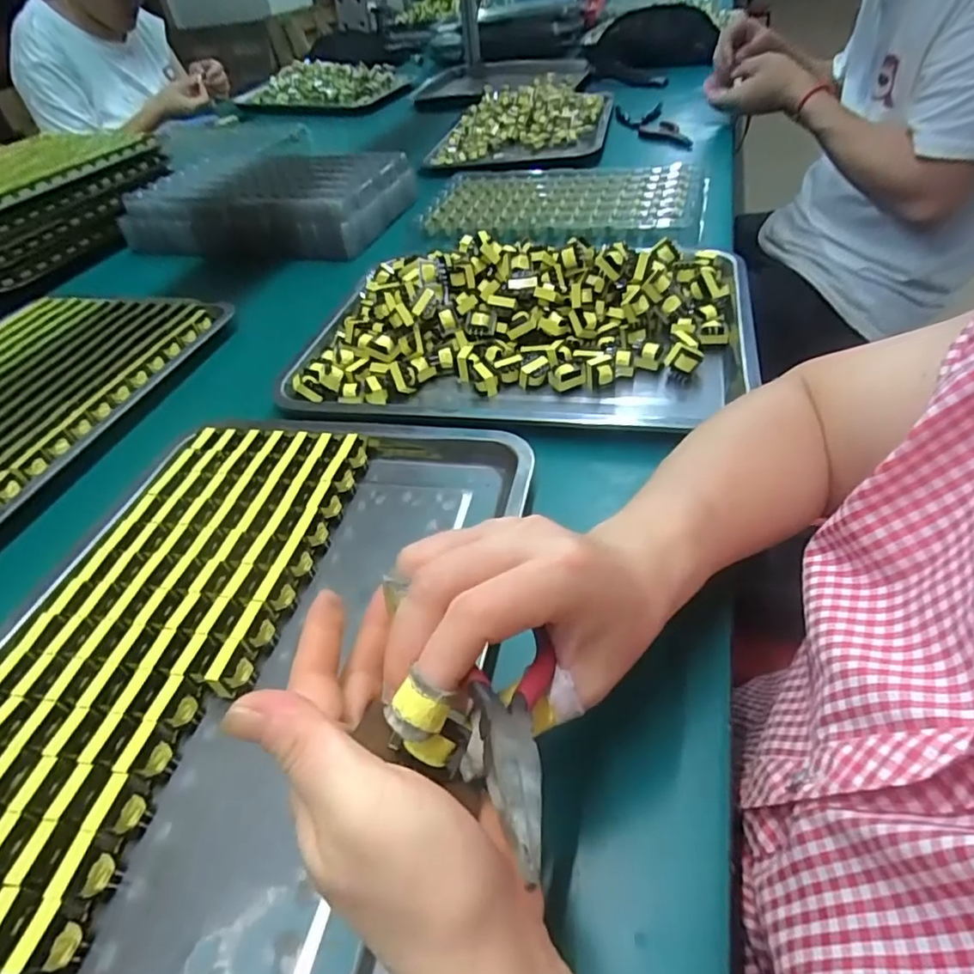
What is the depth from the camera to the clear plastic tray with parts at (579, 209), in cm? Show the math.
Opposite edges: (426, 209), (705, 207)
Real span parallel to the image plane ~ 36.2 cm
Apparent span = sqrt((705 - 426)**2 + (209 - 207)**2) = 279 px
Focal length ~ 590 px
Depth = focal length * real span / apparent span = 590 * 36.2 / 279 = 76.6 cm
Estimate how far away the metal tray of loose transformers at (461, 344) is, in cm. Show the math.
Opposite edges: (295, 359), (758, 381)
Real span parallel to the image plane ~ 40.9 cm
Apparent span = sqrt((758 - 295)**2 + (381 - 359)**2) = 464 px
Depth = focal length * real span / apparent span = 590 * 40.9 / 464 = 52.0 cm
